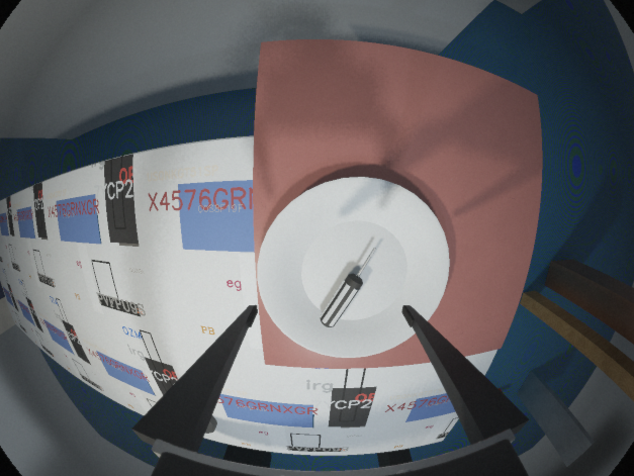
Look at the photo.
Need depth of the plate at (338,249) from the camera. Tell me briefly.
Roughly 25.4cm.
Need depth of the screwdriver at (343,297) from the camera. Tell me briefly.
Roughly 24.4cm.
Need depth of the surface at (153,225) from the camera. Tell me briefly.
Roughly 25.8cm.
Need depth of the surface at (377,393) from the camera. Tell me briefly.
Roughly 31.4cm.
